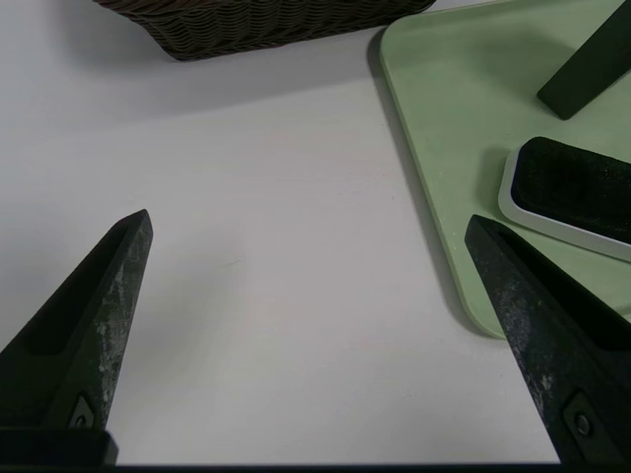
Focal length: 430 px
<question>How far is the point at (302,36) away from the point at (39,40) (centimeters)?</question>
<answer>22.7 centimeters</answer>
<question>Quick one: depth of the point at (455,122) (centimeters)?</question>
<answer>34.6 centimeters</answer>
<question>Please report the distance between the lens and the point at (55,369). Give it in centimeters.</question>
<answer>6.7 centimeters</answer>
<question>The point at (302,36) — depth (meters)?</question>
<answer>0.352 meters</answer>
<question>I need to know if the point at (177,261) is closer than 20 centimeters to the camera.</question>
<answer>no</answer>
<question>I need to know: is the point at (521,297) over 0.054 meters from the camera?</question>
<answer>yes</answer>
